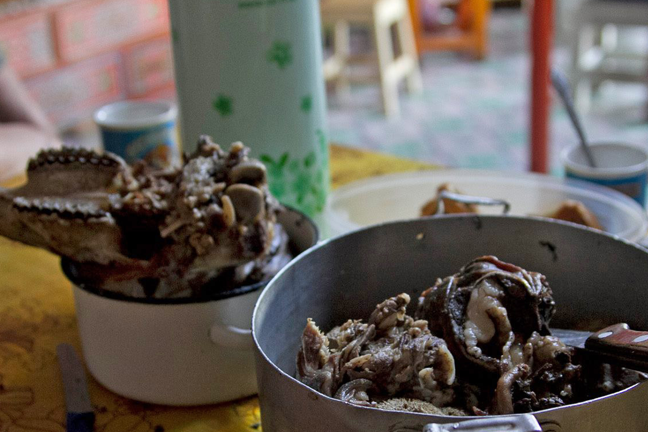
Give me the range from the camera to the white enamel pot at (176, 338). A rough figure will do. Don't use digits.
eight hundred ninety-four millimetres
